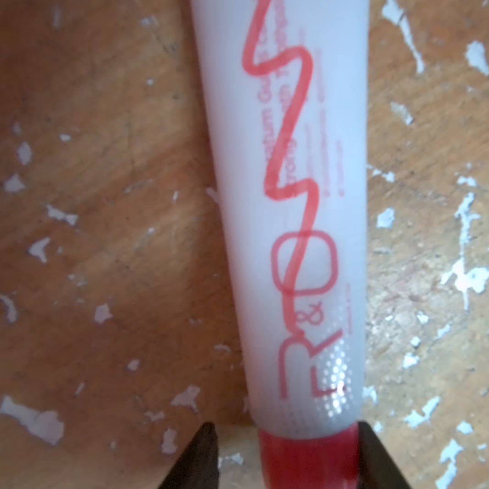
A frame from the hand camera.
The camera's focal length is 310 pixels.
<question>If the photo were rotated 90 degrees clockwise, which would be further right: the white toothpaste tube seen at column 296, row 210 or the red cap seen at column 308, row 468?</question>
<answer>The white toothpaste tube.</answer>
<question>In pixel coordinates where y counts downward from the top row, which of the red cap seen at column 308, row 468 or the white toothpaste tube seen at column 296, row 210 has the larger y value?</question>
<answer>The red cap.</answer>
